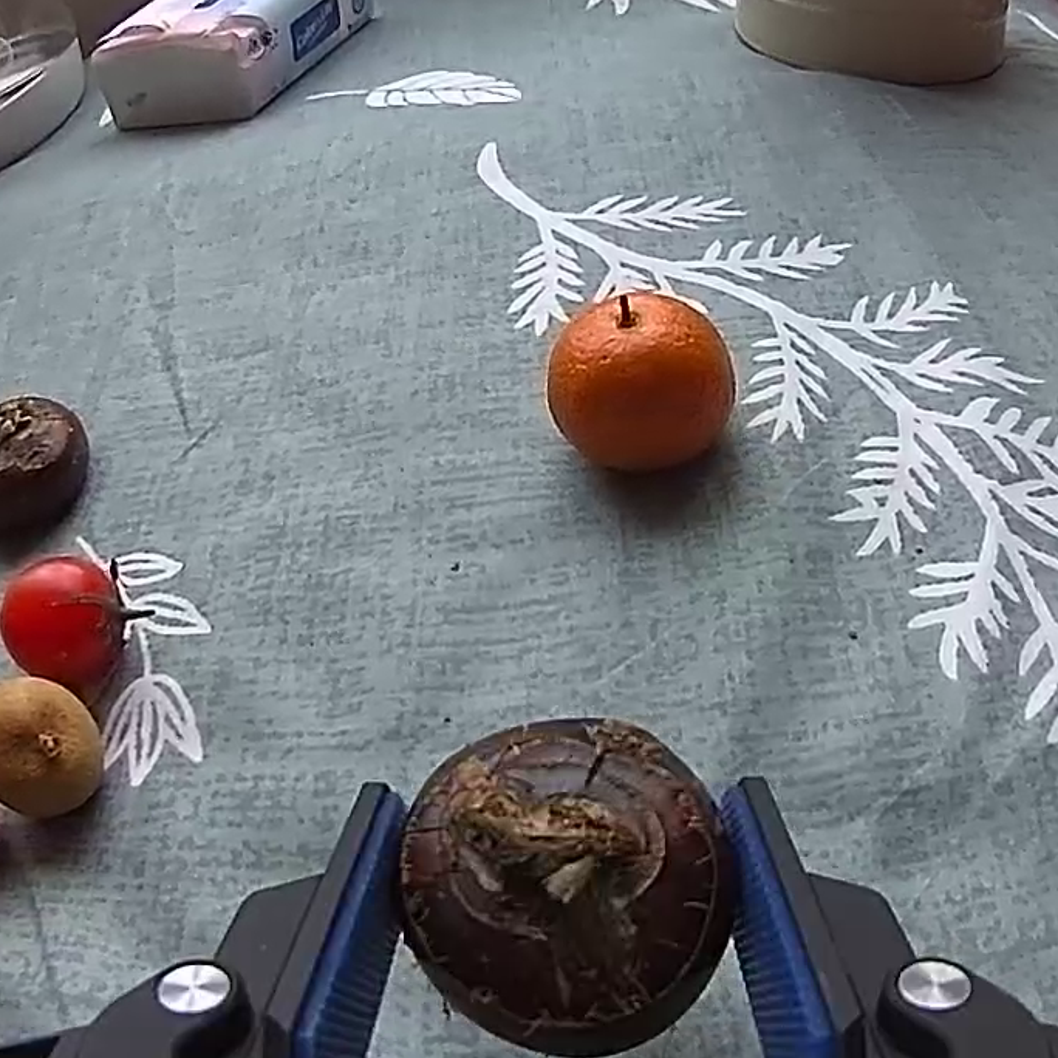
width (the orange @ (636, 368)):
1.5 inches.
viewer distance to the small tan fruit @ (34, 740):
6.1 inches.
